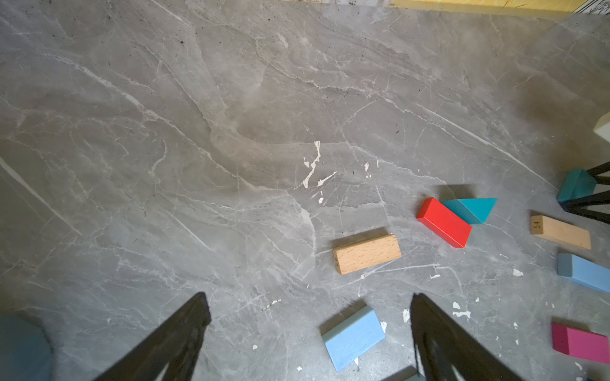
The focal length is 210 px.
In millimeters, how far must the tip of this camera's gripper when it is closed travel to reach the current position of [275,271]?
144

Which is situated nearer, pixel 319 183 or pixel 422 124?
pixel 319 183

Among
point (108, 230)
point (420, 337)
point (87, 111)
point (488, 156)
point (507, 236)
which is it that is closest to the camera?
point (420, 337)

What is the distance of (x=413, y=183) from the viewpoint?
0.924 ft

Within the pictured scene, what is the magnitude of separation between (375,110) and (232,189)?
0.216m

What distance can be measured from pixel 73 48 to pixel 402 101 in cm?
41.7

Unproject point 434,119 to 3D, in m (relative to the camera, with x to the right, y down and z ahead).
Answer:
(0.187, -0.091, 0.310)

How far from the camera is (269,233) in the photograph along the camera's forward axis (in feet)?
0.783

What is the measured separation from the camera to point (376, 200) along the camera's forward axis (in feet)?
0.880

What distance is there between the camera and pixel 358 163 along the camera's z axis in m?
0.275

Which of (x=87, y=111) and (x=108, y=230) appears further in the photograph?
(x=87, y=111)

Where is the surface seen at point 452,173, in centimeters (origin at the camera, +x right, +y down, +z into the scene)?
(20.3, -1.6, 29.4)

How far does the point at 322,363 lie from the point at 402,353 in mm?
89

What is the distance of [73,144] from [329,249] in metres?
0.296

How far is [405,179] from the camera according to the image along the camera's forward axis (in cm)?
28.1

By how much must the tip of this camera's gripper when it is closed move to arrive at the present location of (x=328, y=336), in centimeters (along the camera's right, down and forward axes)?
(2.3, 9.3, 12.1)

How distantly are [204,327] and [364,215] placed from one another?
0.676 feet

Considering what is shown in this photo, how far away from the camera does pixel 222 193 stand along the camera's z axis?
9.45 inches

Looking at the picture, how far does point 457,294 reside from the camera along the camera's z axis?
0.257 meters

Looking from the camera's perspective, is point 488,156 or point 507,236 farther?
point 488,156

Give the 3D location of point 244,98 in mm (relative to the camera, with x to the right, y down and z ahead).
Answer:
(-78, -105, 270)

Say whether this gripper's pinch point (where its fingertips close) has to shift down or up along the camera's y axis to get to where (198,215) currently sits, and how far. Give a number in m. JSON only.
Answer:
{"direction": "up", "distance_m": 0.021}

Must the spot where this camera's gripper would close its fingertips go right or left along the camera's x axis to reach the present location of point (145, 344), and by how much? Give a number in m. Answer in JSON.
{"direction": "left", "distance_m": 0.050}

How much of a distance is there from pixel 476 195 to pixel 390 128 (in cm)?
14.6

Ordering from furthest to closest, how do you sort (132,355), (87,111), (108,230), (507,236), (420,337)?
(507,236) > (87,111) > (108,230) > (420,337) > (132,355)

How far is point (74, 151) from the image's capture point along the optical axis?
22.4cm

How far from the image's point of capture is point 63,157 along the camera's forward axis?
0.725 feet
